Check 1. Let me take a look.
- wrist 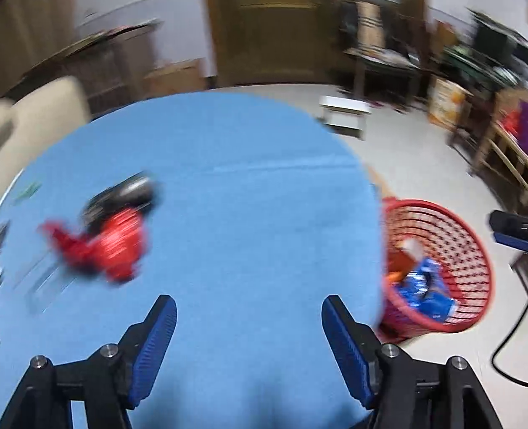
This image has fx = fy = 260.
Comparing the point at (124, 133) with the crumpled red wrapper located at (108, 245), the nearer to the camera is the crumpled red wrapper located at (108, 245).
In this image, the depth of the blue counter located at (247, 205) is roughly thirty-four centimetres.
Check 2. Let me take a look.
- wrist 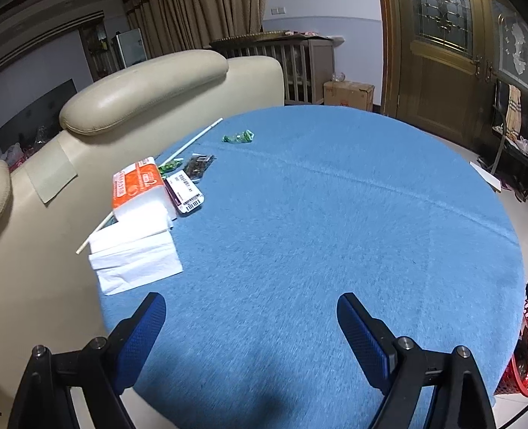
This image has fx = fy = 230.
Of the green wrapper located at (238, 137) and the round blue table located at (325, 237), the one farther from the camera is the green wrapper.
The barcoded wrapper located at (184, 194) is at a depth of thirty-eight centimetres.
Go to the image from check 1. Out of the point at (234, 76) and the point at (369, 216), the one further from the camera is the point at (234, 76).
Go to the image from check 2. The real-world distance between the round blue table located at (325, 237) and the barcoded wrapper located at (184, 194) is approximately twenty-four centimetres.
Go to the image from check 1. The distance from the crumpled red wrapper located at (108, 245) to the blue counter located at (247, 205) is eighteen centimetres.
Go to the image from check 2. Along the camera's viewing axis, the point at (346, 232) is thirty-one centimetres out.
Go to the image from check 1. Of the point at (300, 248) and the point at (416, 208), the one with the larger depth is the point at (416, 208).
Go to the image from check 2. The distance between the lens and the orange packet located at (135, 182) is thirty-three centimetres.
